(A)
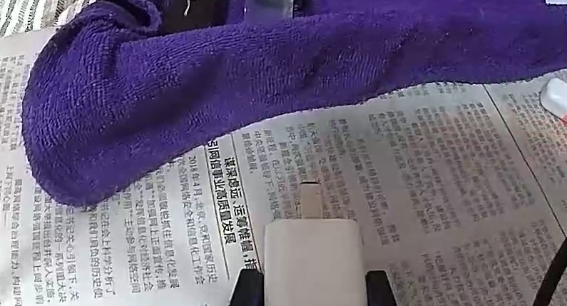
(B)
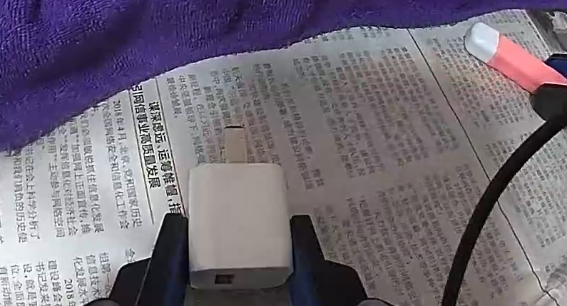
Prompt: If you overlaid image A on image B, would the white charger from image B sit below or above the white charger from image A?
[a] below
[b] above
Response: [b]

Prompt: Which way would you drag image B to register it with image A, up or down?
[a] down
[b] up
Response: [a]

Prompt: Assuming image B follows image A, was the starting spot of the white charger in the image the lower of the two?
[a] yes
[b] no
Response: [a]

